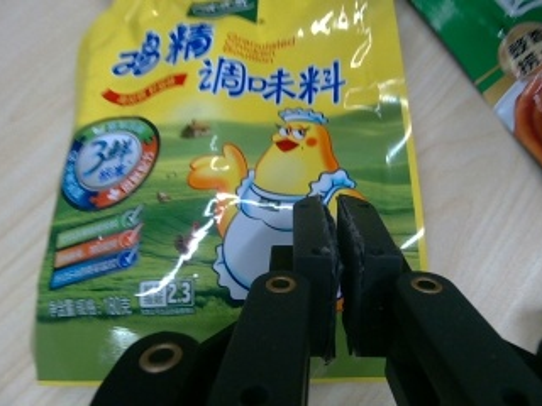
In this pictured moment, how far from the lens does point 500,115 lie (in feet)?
0.467

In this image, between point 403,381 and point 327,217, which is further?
point 327,217

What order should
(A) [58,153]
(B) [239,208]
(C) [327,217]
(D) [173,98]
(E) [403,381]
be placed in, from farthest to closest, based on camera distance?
(A) [58,153] → (D) [173,98] → (B) [239,208] → (C) [327,217] → (E) [403,381]

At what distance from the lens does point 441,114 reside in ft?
0.486

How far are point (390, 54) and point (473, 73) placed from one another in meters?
0.038

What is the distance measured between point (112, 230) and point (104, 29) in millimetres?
105

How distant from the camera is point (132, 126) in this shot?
0.147 metres

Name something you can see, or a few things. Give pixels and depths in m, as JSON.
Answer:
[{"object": "pouch", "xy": [193, 127], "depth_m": 0.139}]

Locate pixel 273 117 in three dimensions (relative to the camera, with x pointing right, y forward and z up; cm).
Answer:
(0.1, 14.2, 3.3)

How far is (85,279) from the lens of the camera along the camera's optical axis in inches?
4.99

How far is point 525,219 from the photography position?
128mm

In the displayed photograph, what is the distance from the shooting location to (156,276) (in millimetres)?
121

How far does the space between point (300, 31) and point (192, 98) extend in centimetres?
5.7

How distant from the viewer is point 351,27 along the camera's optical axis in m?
0.153

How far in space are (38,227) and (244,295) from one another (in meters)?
0.107

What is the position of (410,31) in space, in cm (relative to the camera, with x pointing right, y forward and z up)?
(6.5, 16.5, 8.0)

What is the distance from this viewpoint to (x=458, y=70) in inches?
6.05

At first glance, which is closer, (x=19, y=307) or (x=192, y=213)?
(x=192, y=213)
